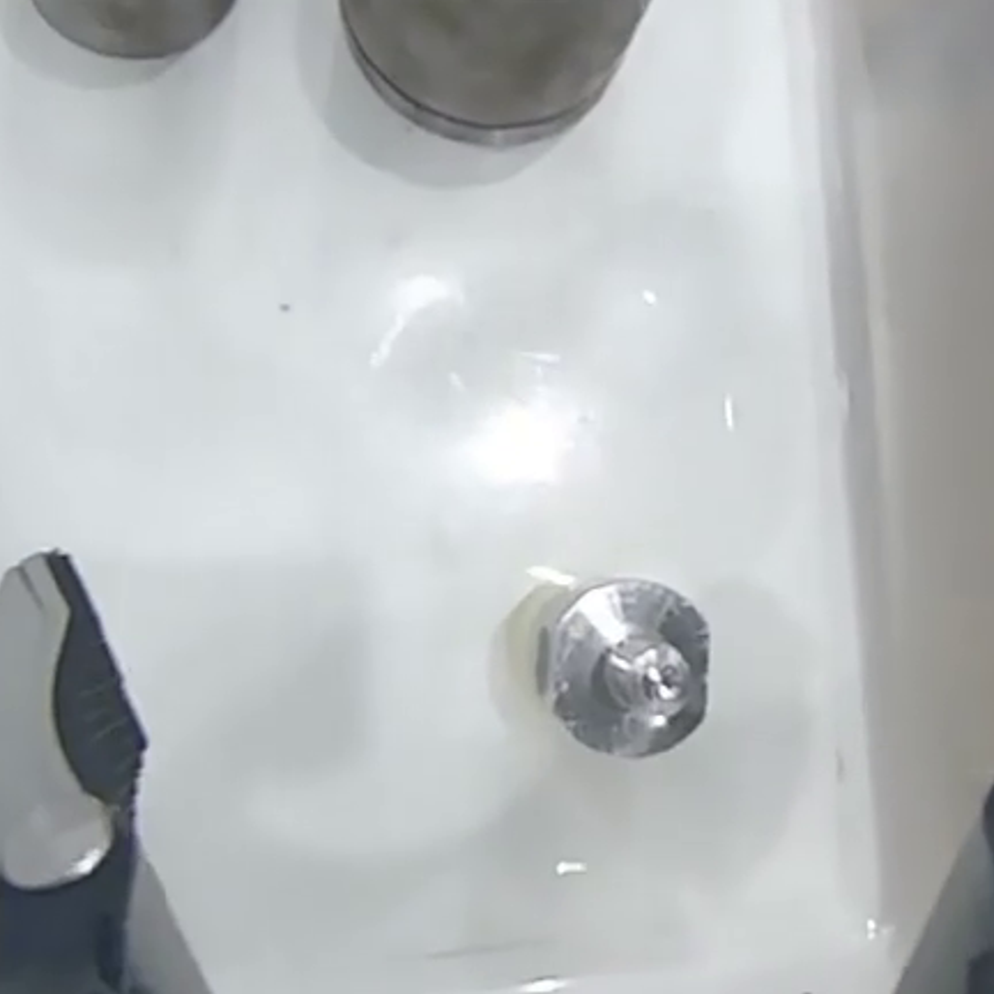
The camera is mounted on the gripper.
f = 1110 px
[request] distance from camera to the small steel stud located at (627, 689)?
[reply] Roughly 15.6 centimetres.
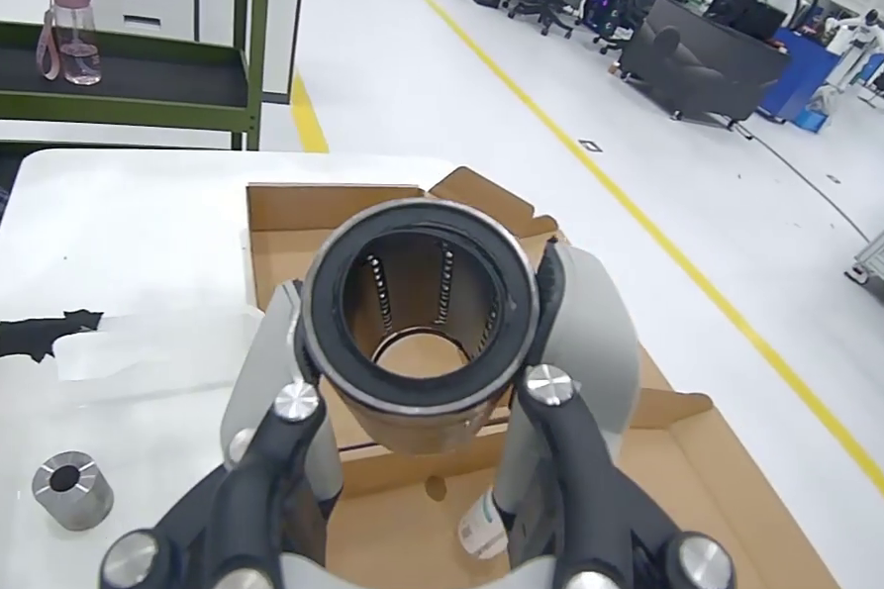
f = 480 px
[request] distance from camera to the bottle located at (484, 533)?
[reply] Roughly 35.4 centimetres.
